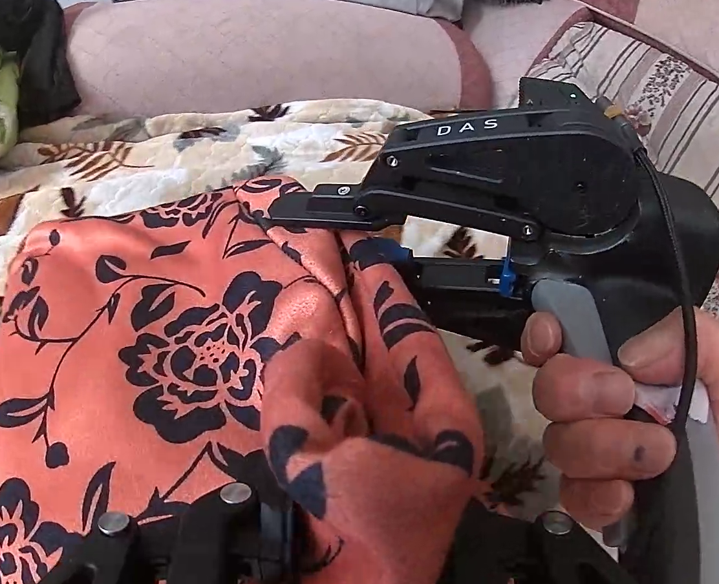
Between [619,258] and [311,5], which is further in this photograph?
[311,5]

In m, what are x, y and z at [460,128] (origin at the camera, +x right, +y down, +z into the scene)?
(0.031, -0.050, 0.112)

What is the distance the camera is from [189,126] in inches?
18.27

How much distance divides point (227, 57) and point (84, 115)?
0.211 metres

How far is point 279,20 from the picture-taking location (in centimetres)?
48.3

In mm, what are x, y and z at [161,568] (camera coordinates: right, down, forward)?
(-40, 57, 59)

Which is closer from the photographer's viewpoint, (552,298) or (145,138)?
(552,298)

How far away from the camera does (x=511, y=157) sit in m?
0.107

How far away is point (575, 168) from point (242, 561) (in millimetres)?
130

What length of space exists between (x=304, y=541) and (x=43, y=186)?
17.84 inches

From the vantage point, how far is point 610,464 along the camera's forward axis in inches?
3.39

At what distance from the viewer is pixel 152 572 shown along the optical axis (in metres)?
0.058

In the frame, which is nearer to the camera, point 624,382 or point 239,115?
point 624,382

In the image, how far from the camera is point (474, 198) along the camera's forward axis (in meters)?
0.127

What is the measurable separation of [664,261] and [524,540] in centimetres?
9.1

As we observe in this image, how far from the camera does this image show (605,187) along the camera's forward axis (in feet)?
0.323

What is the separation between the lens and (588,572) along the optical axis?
53 millimetres

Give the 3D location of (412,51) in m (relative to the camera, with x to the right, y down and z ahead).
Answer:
(0.095, -0.402, 0.571)

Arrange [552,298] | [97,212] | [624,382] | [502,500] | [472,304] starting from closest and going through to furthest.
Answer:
[624,382] < [552,298] < [472,304] < [502,500] < [97,212]

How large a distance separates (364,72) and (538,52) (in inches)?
14.17

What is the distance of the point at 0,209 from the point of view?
10.85 inches

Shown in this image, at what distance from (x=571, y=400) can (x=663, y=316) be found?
0.138ft

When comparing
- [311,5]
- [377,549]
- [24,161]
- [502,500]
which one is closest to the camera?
[377,549]
